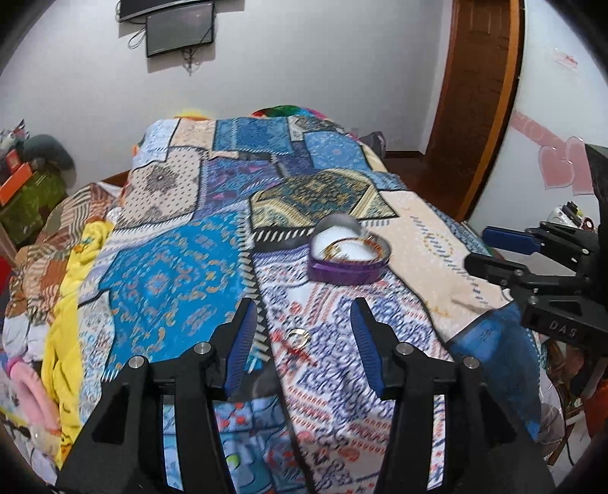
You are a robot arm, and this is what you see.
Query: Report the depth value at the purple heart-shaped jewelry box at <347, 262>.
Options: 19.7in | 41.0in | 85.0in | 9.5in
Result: 9.5in
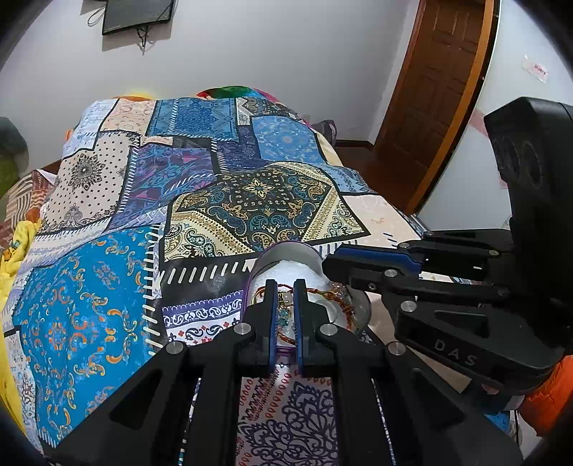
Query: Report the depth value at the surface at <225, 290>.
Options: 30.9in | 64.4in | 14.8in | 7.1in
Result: 7.1in
